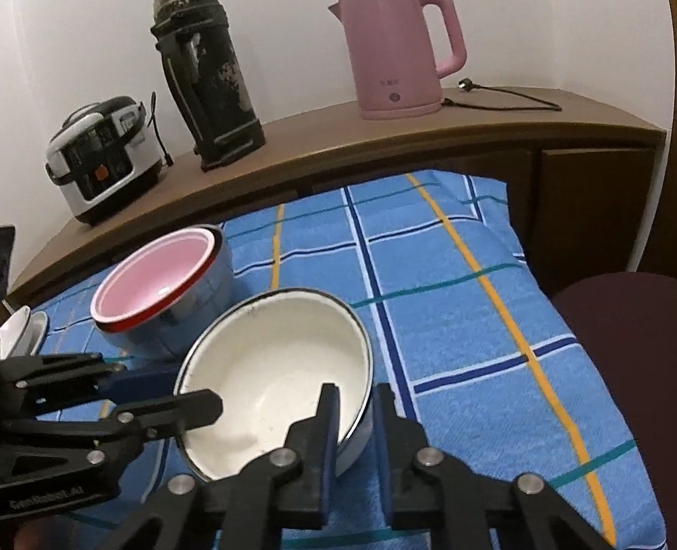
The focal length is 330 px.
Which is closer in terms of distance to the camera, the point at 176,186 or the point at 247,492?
the point at 247,492

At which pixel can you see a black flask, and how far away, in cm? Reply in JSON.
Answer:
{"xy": [206, 77], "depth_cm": 40.9}

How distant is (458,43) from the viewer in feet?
1.377

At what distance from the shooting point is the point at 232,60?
0.425 meters

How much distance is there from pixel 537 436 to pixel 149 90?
3.120 ft

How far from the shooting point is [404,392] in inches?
6.91

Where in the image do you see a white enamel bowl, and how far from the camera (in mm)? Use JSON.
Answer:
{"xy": [274, 373], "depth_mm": 187}

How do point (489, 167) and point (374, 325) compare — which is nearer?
point (374, 325)

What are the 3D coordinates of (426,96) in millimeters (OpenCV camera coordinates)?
(138, -295, 467)

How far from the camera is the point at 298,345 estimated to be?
18.9 centimetres

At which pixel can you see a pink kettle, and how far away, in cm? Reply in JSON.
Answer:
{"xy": [394, 56], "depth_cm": 42.9}

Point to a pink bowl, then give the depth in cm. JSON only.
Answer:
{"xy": [152, 281], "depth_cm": 27.8}

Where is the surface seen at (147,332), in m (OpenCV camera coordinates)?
(-0.127, 0.035, 0.190)

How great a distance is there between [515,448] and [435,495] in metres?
0.101

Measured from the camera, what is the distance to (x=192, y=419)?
0.440 feet

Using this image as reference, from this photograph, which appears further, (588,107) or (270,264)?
(588,107)

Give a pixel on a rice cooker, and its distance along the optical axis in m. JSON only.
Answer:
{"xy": [98, 156], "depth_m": 0.433}

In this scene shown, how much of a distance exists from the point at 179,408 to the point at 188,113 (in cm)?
44.9

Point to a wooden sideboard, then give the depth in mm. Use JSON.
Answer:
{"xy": [415, 131], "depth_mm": 404}

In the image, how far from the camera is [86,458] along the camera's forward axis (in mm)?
77

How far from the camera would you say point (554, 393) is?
14.8 cm

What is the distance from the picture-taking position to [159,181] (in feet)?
1.886

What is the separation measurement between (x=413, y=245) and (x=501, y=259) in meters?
0.079
